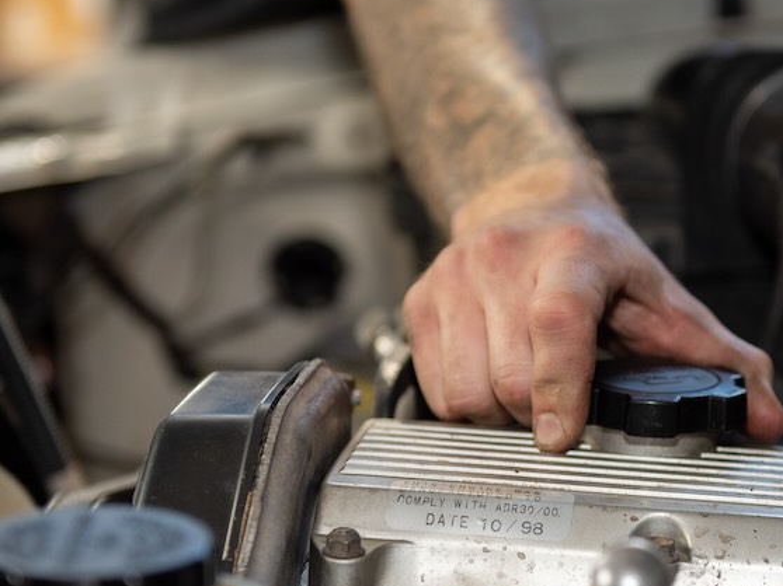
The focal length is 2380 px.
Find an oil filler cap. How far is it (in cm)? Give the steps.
Location: (665, 400)
Opposite edges: (590, 394), (744, 404)
Size in pixels = sqrt((744 - 590)^2 + (404 - 394)^2) = 154 px
Real size ≈ 6.5 cm
Depth = focal length * real size / size in pixels = 2380 * 6.5 / 154 = 100.5 cm
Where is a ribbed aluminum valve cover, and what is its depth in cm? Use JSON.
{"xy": [731, 533], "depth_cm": 91.9}
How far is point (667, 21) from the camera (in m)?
1.713
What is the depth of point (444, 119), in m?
1.290
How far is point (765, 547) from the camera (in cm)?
91.7
